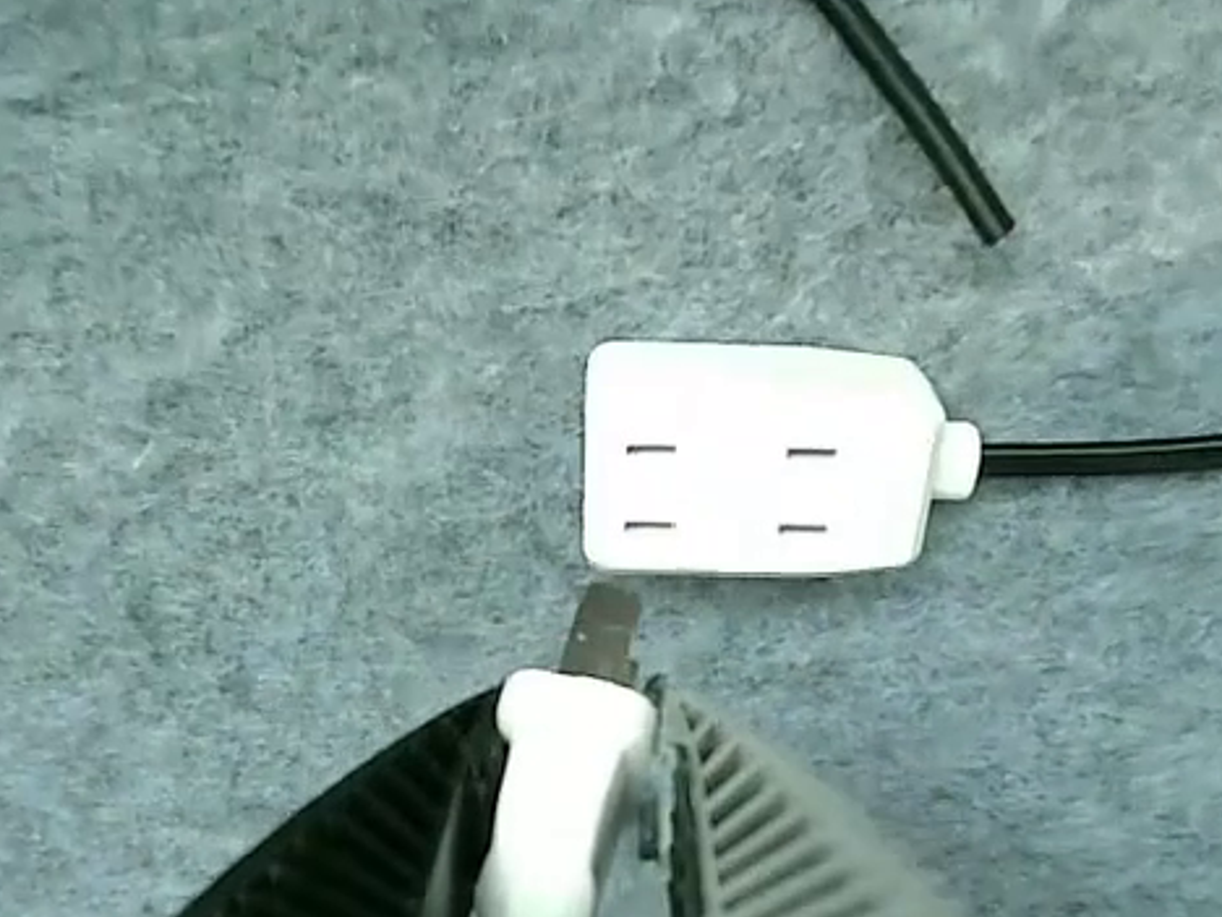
[request] check: width of the white outlet socket < 60mm? Reply YES or NO.
[reply] YES
[request] What's the physical length of the white outlet socket? A rough figure will do.
[reply] Approximately 59mm
[request] In the actual world, the white two-prong plug seen at (557,811) is how far from the white outlet socket seen at (763,458)? A rough figure will do.
[reply] Approximately 67mm
[request] How far away does the white two-prong plug sit from the point where this was shot? A rough figure will do.
[reply] Approximately 117mm
